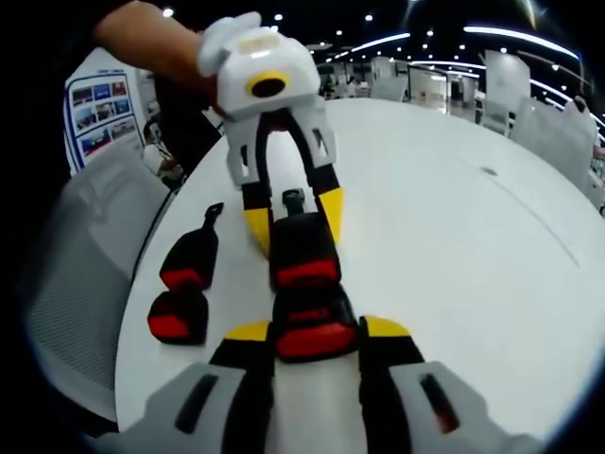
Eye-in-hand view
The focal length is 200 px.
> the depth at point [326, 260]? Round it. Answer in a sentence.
It's roughly 5 in from the lens.
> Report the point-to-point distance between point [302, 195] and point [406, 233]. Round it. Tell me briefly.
About 5 in.
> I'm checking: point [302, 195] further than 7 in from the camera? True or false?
True.
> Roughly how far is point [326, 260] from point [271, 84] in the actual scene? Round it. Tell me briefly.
About 5 in.
